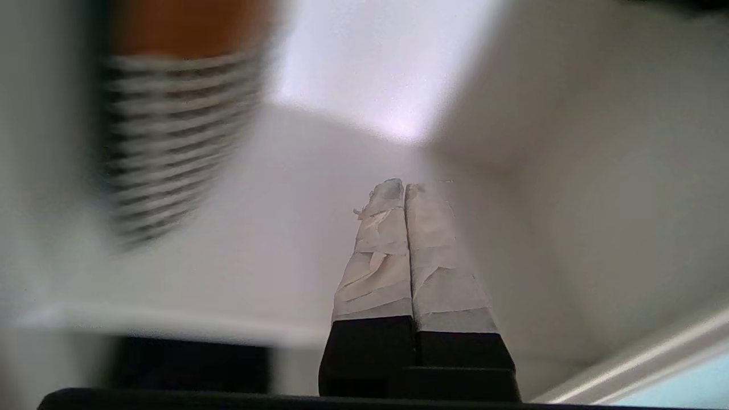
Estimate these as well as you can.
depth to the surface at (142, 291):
35.6 cm
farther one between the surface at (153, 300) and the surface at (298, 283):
the surface at (298, 283)
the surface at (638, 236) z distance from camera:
61.6 cm
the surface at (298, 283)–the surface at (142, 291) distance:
15.9 cm
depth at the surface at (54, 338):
32.5 cm
